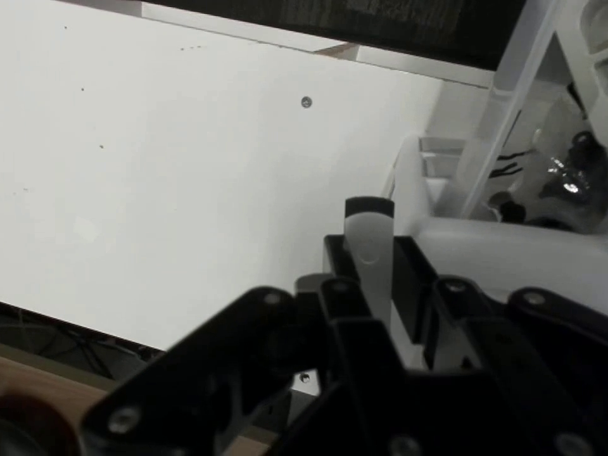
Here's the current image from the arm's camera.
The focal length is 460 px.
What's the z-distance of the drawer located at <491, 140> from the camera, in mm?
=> 175 mm
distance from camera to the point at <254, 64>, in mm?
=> 327 mm
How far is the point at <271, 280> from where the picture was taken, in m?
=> 0.393 m
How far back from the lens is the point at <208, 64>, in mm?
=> 333 mm
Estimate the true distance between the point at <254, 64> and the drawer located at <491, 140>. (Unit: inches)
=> 8.0 in
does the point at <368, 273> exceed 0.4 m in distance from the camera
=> no
